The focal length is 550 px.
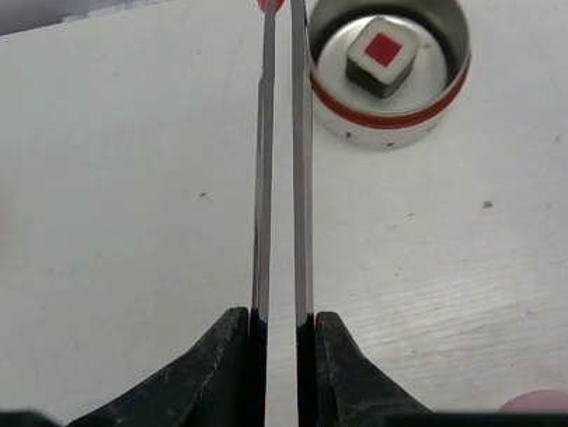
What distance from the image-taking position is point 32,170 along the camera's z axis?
0.434 m

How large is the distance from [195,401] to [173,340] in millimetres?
316

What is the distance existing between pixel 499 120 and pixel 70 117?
1.081 feet

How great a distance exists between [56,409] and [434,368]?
266 millimetres

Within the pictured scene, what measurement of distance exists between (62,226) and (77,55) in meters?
0.141

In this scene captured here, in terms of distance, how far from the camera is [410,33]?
402mm

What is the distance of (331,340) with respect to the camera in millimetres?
117

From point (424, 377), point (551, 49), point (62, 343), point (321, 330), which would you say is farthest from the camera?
point (551, 49)

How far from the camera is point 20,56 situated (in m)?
0.462

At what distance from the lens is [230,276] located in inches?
15.64

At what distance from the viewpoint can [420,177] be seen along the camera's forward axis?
1.328ft

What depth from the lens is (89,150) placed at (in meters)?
0.434

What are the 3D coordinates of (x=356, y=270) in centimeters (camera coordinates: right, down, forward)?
(5.2, 4.1, 39.0)

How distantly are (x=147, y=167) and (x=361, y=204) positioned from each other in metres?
0.163

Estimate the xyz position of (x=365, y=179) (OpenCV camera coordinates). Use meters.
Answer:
(0.060, -0.025, 0.408)

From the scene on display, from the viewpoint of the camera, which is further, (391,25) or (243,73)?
(243,73)

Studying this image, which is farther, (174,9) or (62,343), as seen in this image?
(174,9)

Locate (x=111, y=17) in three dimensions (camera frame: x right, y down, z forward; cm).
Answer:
(-13.9, -15.7, 46.2)

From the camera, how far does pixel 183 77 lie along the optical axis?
444 millimetres

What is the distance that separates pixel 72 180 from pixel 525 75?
1.161 ft

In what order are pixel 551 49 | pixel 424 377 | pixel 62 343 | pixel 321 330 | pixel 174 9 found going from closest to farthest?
pixel 321 330 → pixel 424 377 → pixel 62 343 → pixel 551 49 → pixel 174 9

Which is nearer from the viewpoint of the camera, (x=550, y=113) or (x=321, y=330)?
(x=321, y=330)

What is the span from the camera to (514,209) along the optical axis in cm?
39.2
